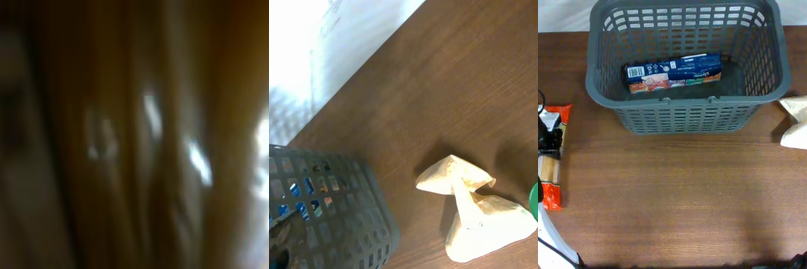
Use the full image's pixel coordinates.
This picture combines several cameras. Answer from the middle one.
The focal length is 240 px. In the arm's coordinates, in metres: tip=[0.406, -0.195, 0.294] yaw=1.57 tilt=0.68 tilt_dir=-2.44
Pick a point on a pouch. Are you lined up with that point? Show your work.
Pouch: pixel (477, 217)
Going straight down, the gripper lands at: (528, 170)
Gap right in the image ≈ -0.060 m
Gap up in the image ≈ -0.061 m
Image right, in the arm's axes = (cos(yaw), sin(yaw)) = (cos(1.57), sin(1.57)) = (0.001, 1.000)
Image up, in the arm's axes = (-sin(yaw), cos(yaw)) = (-1.000, 0.001)
Move = gap right * image right + gap up * image up = -0.060 * (0.001, 1.000) + (-0.061) * (-1.000, 0.001) = (0.061, -0.060) m
New position = tip + move = (0.406, -0.195) + (0.061, -0.060) = (0.467, -0.255) m
Length of the move = sqrt(0.061^2 + (-0.060)^2) = 0.086 m
Lined up (within 0.02 m)? 0.086 >= 0.02, so no
